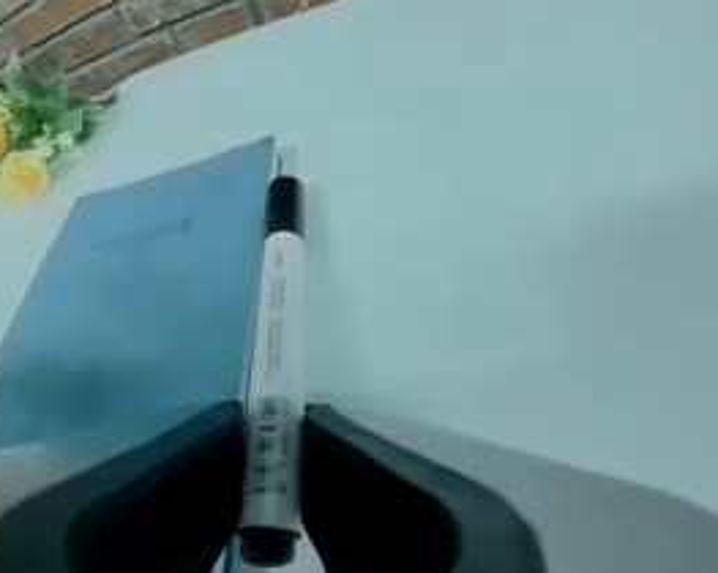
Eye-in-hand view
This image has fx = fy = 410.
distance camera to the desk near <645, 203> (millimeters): 147
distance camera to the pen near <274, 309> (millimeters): 138
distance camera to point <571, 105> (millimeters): 185
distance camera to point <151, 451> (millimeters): 82
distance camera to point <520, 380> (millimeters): 128
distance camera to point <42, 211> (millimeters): 261
